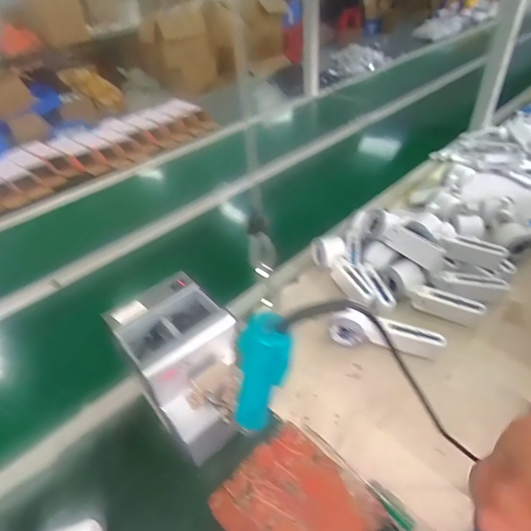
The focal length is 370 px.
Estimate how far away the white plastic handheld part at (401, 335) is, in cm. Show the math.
Edges: (328, 322), (442, 351)
Real span: about 17.8 cm
Span in pixels = sqrt((442 - 328)^2 + (351 - 322)^2) = 118 px
Depth = focal length * real span / span in pixels = 370 * 17.8 / 118 = 55.8 cm
